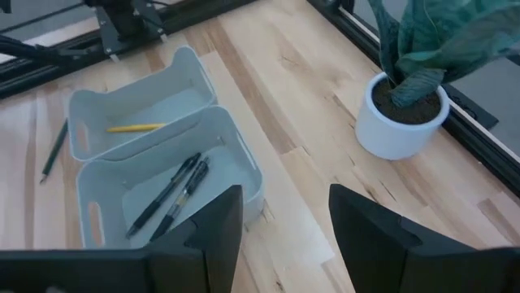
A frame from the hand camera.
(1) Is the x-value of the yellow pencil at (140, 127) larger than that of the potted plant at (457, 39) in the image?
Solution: no
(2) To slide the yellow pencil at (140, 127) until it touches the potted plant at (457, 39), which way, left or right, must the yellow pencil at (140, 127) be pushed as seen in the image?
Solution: right
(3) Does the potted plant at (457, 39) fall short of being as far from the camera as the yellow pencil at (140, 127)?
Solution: yes
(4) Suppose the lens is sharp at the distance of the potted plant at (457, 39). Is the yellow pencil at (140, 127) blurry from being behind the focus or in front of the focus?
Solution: behind the focus
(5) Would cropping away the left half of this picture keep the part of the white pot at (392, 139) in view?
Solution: yes
